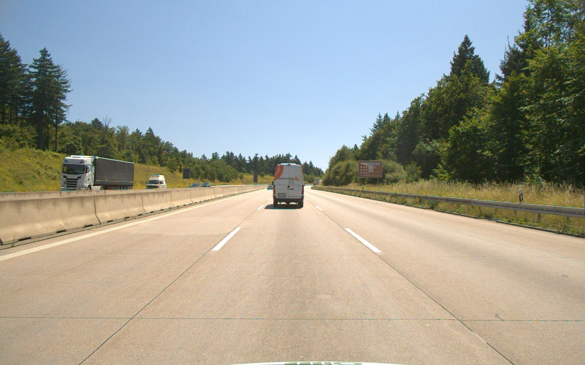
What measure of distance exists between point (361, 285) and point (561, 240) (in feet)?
29.0

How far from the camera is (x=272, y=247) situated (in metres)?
11.5

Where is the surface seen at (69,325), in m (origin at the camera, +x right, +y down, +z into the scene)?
(-2.35, 1.44, 5.08)

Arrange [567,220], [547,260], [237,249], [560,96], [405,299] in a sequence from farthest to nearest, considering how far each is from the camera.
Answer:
[560,96], [567,220], [237,249], [547,260], [405,299]

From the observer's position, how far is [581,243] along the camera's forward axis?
12817 mm

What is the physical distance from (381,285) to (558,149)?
32417mm

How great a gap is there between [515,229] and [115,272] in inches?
522

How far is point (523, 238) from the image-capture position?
13803mm

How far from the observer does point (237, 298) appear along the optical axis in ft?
21.0

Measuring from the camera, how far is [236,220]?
19452 millimetres

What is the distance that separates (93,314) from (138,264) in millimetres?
3341

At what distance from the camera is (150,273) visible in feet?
26.5

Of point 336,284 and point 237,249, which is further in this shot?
point 237,249

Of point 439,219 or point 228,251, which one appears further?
point 439,219

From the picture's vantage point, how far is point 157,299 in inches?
250

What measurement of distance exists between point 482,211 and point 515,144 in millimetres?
32291

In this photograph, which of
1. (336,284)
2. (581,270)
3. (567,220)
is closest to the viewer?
(336,284)

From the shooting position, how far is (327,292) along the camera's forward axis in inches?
271

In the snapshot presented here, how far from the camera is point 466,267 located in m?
8.93

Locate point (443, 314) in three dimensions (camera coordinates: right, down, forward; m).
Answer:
(1.72, 1.51, 5.77)

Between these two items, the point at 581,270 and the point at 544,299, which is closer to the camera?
the point at 544,299

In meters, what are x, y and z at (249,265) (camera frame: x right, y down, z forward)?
(-0.89, 1.50, 9.06)

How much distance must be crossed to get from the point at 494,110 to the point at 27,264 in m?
60.7
